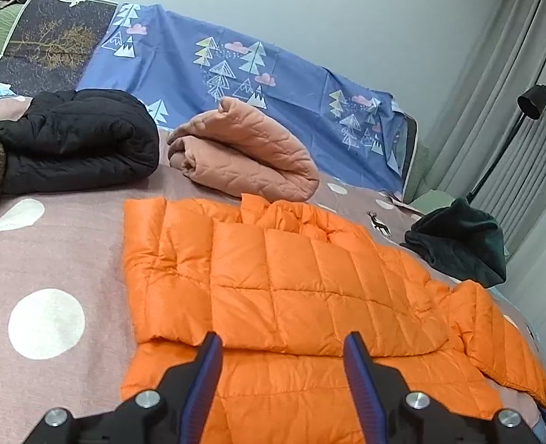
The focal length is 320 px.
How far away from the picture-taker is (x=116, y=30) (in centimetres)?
95.7

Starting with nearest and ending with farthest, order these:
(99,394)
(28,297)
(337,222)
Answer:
(99,394)
(28,297)
(337,222)

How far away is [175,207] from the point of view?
322 millimetres

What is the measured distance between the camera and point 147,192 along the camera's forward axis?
1.406 ft

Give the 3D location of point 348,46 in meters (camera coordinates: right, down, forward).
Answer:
(0.356, -0.870, 1.374)

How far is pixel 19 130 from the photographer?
0.965 feet

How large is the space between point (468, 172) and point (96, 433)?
69.76 inches

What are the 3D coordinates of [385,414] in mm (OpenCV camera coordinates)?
(30, 50, 70)

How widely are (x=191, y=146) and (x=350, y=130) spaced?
101.6 cm

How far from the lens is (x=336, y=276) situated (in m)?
0.33

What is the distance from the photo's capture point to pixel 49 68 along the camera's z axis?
884 millimetres

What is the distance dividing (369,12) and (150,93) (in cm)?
111.4

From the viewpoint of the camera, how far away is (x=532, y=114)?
964 millimetres

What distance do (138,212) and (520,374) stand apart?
59.4 cm

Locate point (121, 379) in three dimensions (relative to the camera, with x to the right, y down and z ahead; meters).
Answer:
(-0.107, 0.106, 0.185)

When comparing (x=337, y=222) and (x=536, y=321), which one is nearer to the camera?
(x=337, y=222)

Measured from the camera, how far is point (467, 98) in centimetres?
150.1

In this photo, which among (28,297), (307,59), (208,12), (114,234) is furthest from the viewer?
(307,59)

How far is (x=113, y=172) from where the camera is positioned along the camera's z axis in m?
0.38

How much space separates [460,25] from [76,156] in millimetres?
2023

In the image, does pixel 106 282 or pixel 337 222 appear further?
pixel 337 222

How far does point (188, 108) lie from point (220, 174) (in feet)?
2.47

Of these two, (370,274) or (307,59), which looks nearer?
(370,274)
